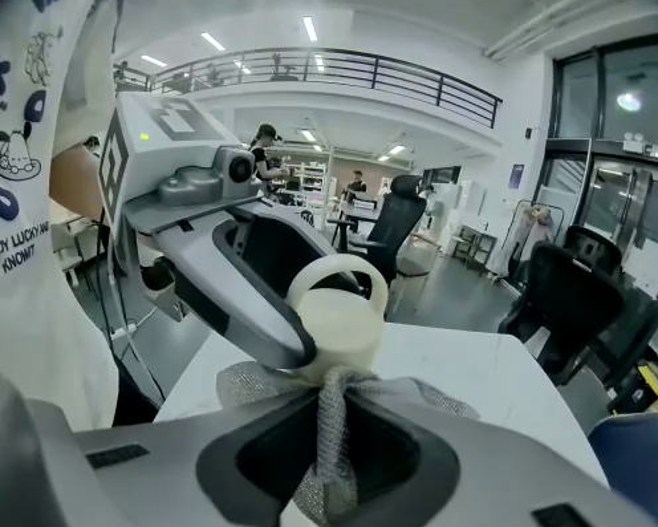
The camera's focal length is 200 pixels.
The distance from the camera to the spot at <483, 157> exceeds that to the spot at <419, 312> by 1.54m.
Depth comparison of the spot at <504, 199> and the spot at <336, 142>: the farther is the spot at <336, 142>.
Looking through the camera, the spot at <195, 327> is about 1.28m away.
